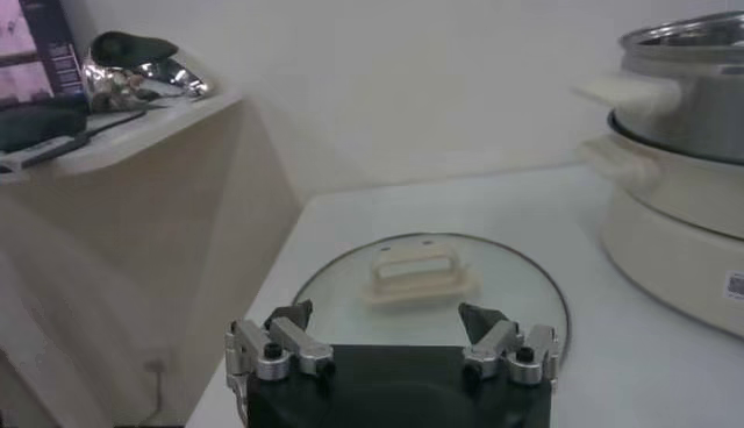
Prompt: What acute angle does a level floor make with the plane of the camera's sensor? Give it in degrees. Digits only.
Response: 62

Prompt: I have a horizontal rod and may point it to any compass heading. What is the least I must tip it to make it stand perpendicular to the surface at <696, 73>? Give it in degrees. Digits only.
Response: 1

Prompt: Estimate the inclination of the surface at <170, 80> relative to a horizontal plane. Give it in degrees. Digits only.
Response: 71

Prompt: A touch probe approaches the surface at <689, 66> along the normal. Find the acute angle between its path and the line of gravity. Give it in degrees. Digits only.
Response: 89

